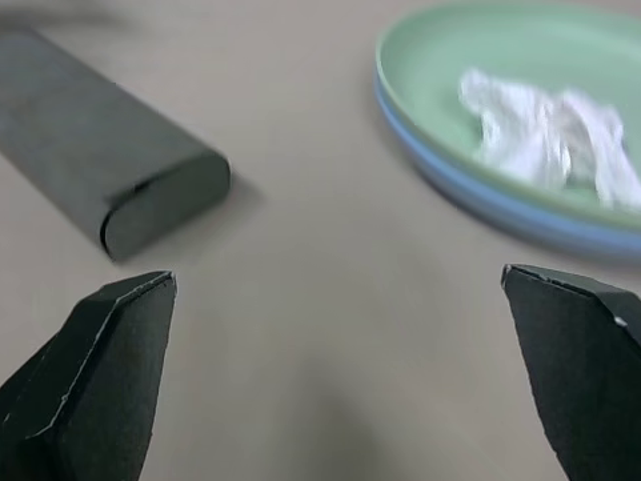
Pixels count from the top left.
Query: Point <353, 181> is less than 10 cm from camera, true? (yes/no)
Result: no
Query: What is the distance between the camera and point <475, 195>?
Result: 20.6 cm
Query: How far is point <25, 87> from where the picture was taken?
Result: 21.5 cm
Query: I'd like the distance from the camera to point <584, 255>.
Result: 20.3 cm
Query: i need the depth for point <573, 384>
Result: 8.2 cm
Query: Need depth of point <128, 165> from the camera.
Result: 18.0 cm
Query: Give me the depth of point <559, 163>.
Result: 22.1 cm
